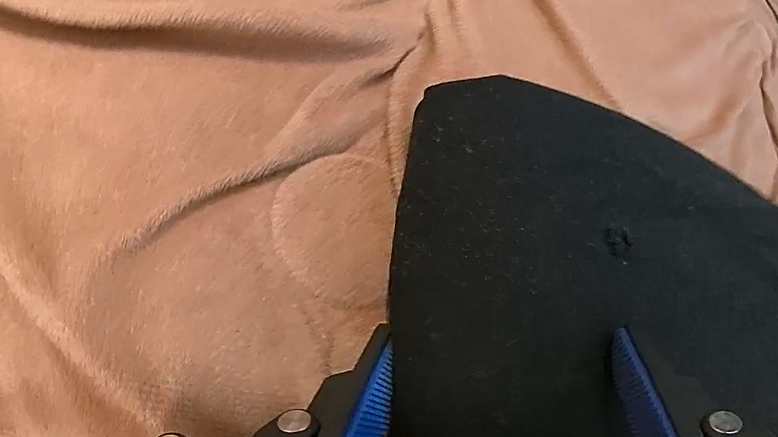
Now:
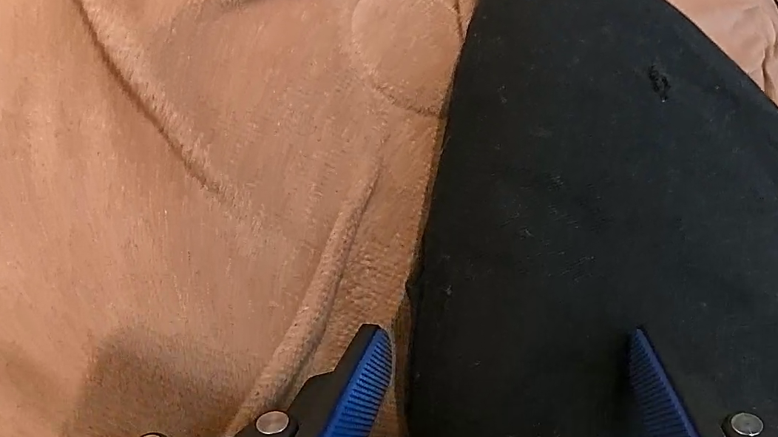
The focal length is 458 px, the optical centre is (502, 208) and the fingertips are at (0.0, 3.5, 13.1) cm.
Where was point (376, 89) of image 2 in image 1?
[309, 299]
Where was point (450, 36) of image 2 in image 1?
[385, 203]
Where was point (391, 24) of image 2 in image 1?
[315, 214]
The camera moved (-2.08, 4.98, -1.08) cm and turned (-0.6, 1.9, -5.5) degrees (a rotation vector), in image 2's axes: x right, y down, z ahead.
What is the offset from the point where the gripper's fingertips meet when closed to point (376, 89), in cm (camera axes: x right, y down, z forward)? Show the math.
Same point in image 1: (309, 299)
Lens distortion: large, but it has little effect on this depth
Without the rotation = (309, 299) rotated by (0.6, -1.9, 5.5) degrees = (283, 275)
Disparity in y = 275 − 89 = 186 px
Pixels from centre = 275 − 208 = 67 px
Depth = (focal length × move down − pixels from centre × move ahead) ÷ disparity = (458 × 4.98 − 67 × (-1.08)) ÷ 186 = (2280.84 − (-72.36)) ÷ 186 = 2353.2 ÷ 186 = 12.7 cm
Right of the camera ≈ -3.7 cm
Down from the camera ≈ -3.5 cm
From the fingertips = (right, down, depth) − fingertips = (-3.7, -3.5, 12.7) − (0.0, 3.5, 13.1) = (-3.7, -7.0, -0.4) cm
If I closed now, would that point be between the fingertips? no
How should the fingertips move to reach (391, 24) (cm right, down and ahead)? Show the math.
Same point in image 1: (315, 214)
Lens distortion: too large to triangulate
Depth ≈ 12.5 cm
Right of the camera ≈ -3.3 cm
Down from the camera ≈ -5.5 cm
From the fingertips = (right, down, depth) − fingertips = (-3.3, -5.5, 12.5) − (0.0, 3.5, 13.1) = (-3.3, -9.0, -0.6) cm
If I closed now, would that point be between the fingertips? no
